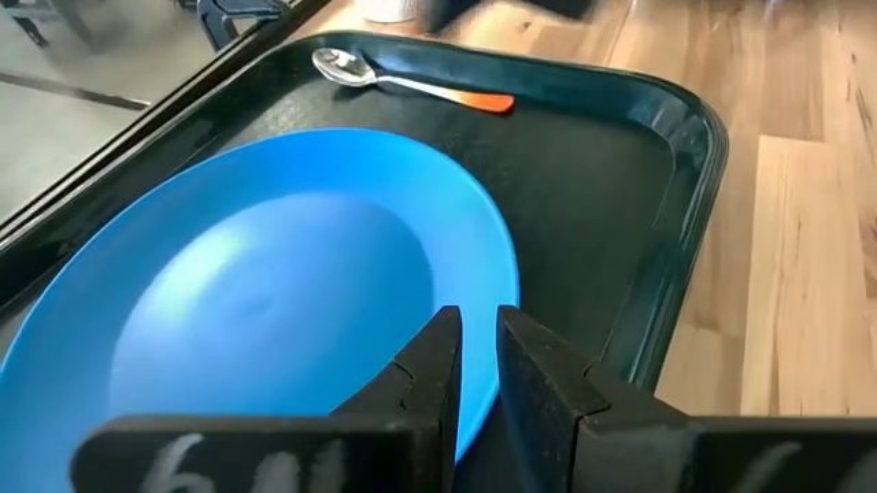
am i left of the spoon at pixel (x=410, y=84)
Answer:
no
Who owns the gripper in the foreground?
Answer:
Can't tell from the photo
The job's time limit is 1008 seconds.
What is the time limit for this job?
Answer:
The time limit is 1008 seconds.
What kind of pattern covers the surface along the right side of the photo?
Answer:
Wood grain
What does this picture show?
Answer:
A blue plate and a spoon with an orange handle end sit on a dark tray on a wooden surface, with black gripper fingers in front.
